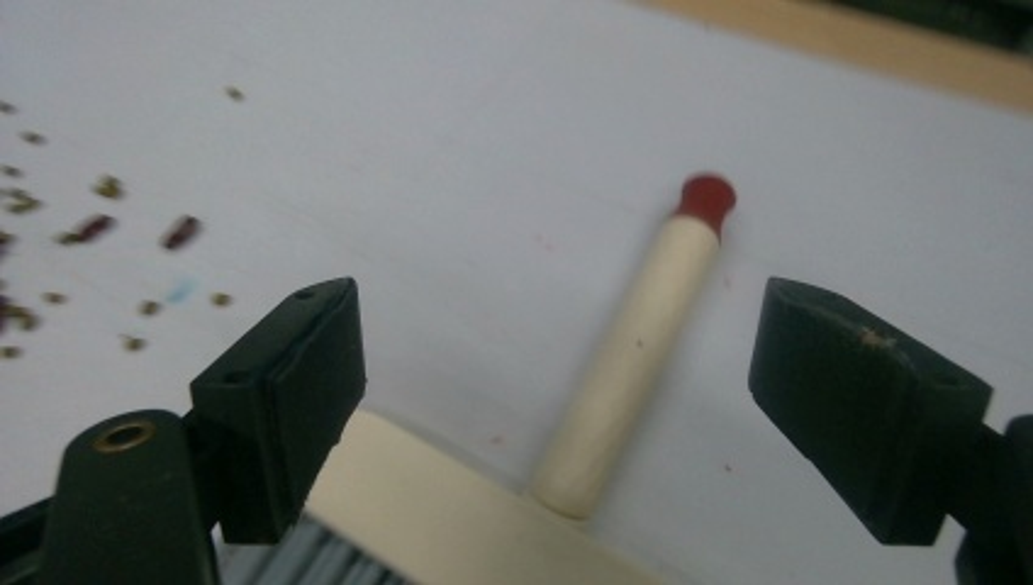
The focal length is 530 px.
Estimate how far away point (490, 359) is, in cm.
19.6
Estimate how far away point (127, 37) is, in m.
0.292
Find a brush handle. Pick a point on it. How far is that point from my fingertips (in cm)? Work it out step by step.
Where the fingertips would meet: at (557, 323), depth ≈ 11.2 cm
Brush handle: at (634, 354), depth ≈ 19.4 cm
Forward = object depth - fingertip depth = 19.4 - 11.2 = 8.2 cm
Right of the fingertips ≈ 3.5 cm
Down from the fingertips ≈ 1.6 cm
Distance = √(forward² + right² + down²) = √(8.2² + 3.5² + 1.6²) = 9.1 cm
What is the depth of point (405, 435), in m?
0.177
